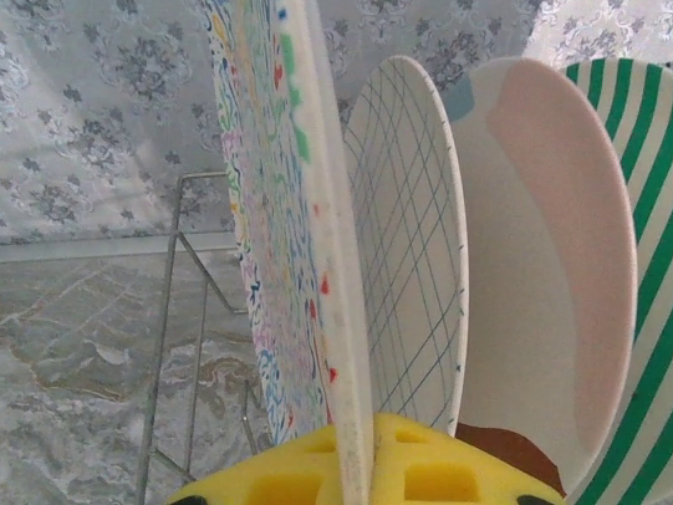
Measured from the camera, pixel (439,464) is 7.1 cm away.
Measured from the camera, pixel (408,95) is 22.3 cm away.
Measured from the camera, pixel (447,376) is 17.2 cm away.
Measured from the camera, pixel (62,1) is 32.2 cm away.
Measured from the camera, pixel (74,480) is 33.3 cm away.
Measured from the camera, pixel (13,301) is 42.5 cm away.
